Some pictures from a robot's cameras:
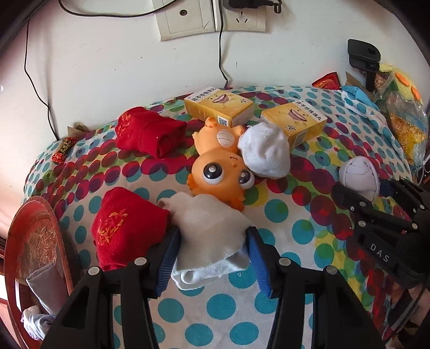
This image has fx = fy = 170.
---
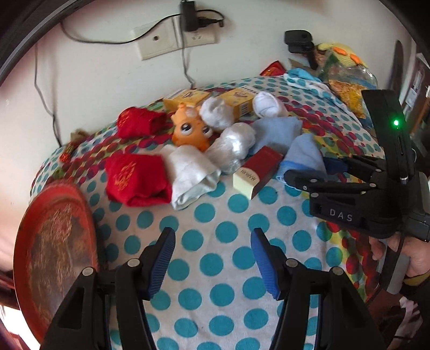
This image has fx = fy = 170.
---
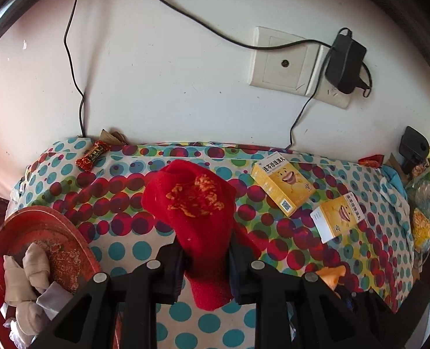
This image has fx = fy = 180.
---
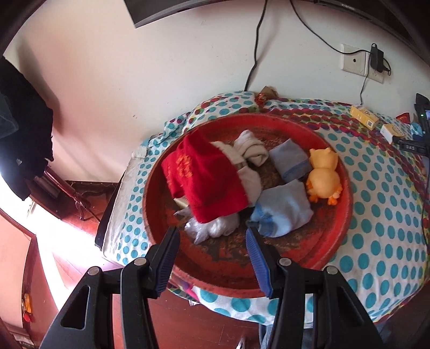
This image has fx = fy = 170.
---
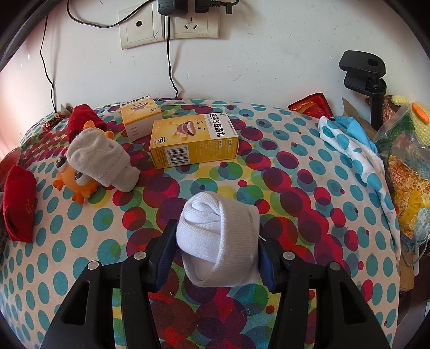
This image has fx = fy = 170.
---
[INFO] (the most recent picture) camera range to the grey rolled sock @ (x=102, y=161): 109 mm
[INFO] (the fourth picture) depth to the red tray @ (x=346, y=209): 160 mm
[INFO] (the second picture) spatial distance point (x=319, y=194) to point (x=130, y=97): 407 mm
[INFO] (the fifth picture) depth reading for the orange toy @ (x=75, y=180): 117 mm
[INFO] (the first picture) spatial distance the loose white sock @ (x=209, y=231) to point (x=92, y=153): 251 mm
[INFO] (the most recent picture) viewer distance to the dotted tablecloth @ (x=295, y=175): 163 mm
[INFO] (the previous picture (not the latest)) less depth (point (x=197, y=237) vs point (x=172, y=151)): point (x=197, y=237)
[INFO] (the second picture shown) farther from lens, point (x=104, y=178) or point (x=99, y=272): point (x=104, y=178)
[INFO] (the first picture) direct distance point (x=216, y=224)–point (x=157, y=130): 117 mm
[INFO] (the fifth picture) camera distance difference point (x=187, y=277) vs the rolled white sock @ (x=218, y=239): 21 mm
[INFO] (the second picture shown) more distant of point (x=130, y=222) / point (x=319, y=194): point (x=130, y=222)
